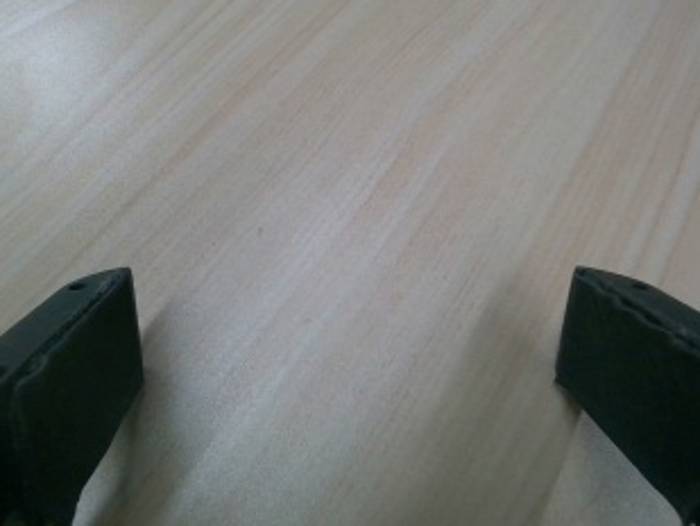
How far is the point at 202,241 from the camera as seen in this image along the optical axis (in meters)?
0.11

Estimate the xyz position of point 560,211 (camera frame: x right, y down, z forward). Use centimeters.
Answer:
(5.1, -1.3, 12.6)

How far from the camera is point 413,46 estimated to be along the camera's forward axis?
15.0 cm

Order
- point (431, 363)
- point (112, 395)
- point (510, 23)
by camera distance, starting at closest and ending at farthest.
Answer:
point (112, 395)
point (431, 363)
point (510, 23)

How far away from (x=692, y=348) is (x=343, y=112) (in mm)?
98

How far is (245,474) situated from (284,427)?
0.01 meters

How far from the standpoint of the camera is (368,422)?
99mm

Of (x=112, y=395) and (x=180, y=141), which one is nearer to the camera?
(x=112, y=395)

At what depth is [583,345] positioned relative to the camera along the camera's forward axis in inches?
3.40

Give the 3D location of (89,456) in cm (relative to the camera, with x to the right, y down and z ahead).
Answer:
(-3.9, 2.9, 7.0)

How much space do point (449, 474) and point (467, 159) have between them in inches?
3.03

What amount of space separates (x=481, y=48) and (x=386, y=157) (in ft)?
0.17

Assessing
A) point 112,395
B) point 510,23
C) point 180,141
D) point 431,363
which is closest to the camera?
point 112,395

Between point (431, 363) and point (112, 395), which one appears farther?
point (431, 363)

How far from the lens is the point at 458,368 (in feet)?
0.35

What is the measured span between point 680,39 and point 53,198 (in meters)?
0.19

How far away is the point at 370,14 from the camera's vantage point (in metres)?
0.16

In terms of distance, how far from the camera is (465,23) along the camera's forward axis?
0.513ft

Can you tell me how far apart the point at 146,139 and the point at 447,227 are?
8.1 cm

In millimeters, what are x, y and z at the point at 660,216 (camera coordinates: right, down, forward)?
(76, -11, 128)

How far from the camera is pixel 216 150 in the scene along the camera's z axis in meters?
0.13

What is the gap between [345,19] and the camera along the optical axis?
0.15 meters

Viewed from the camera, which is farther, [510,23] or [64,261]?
[510,23]
